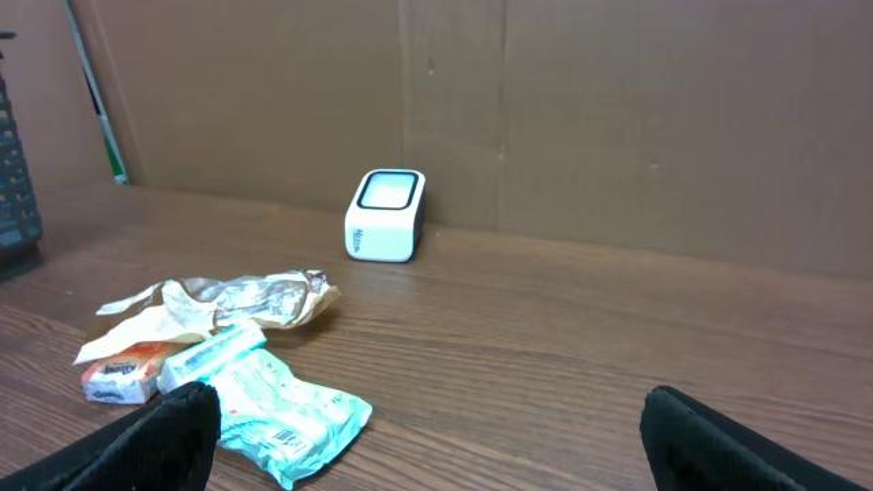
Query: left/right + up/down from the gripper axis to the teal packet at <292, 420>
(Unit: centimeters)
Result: Left 9.5 centimeters and down 16.1 centimeters.
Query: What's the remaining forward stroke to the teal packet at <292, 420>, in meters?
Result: About 0.148 meters.
